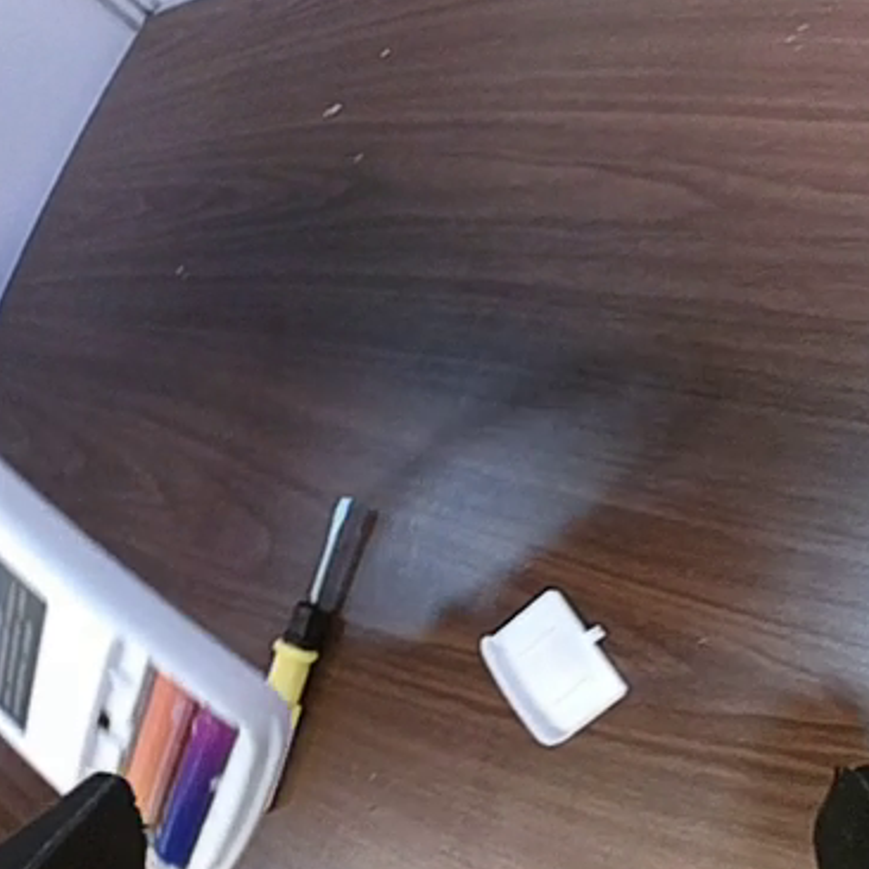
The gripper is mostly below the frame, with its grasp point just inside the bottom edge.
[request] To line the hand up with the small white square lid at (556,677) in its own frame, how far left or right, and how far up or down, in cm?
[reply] Go 2.9 cm to the right and 11.5 cm down.
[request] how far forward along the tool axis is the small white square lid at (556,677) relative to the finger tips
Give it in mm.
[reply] Something like 152 mm.
